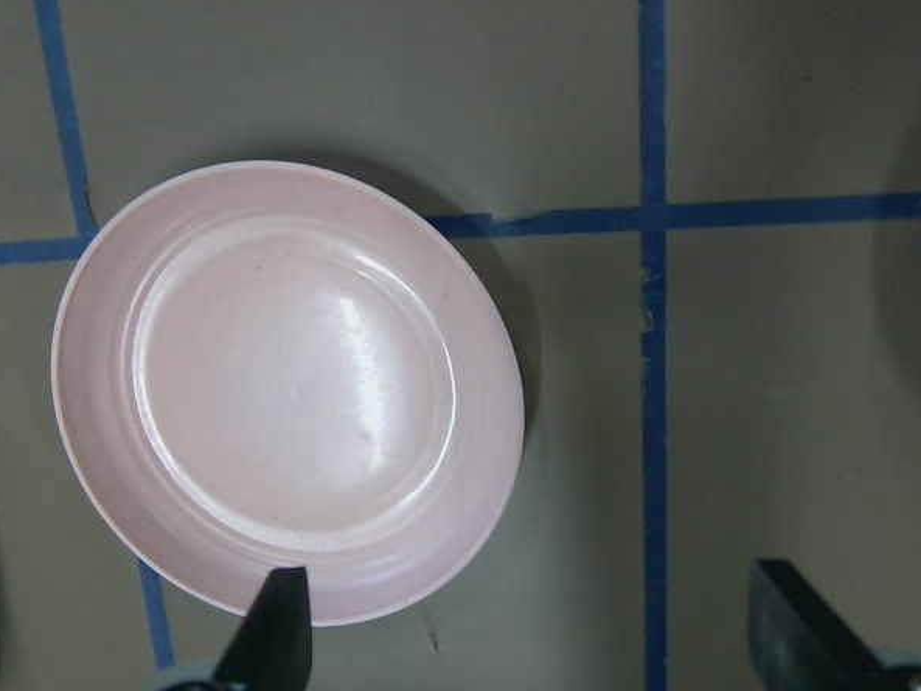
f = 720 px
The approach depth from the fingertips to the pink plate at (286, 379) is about 0.162 meters.
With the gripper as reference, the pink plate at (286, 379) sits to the left.
